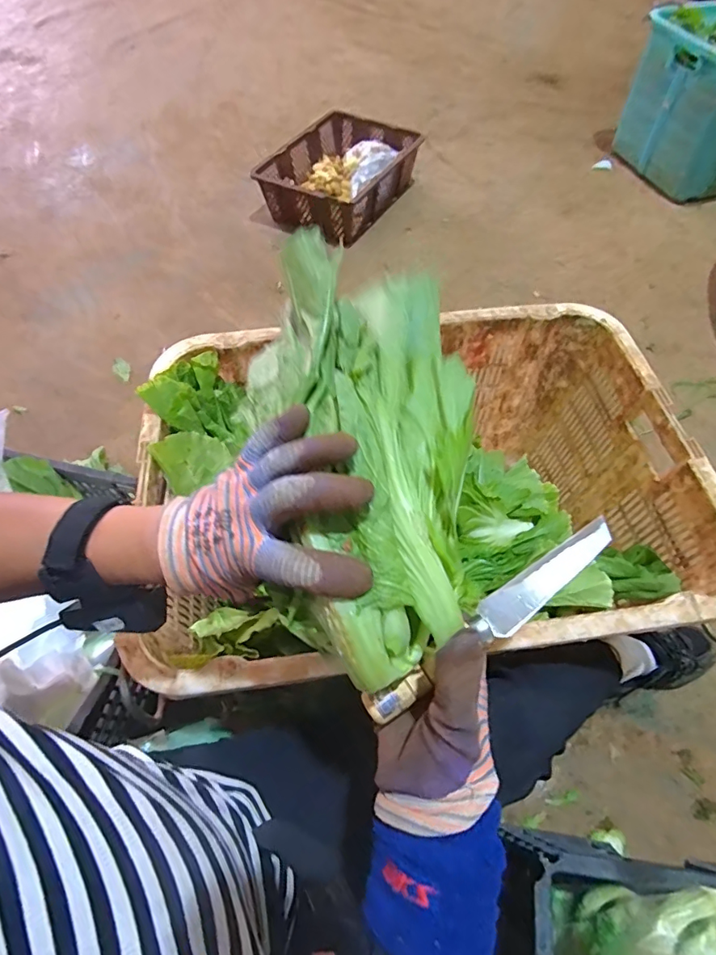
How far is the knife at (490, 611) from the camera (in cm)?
31.1
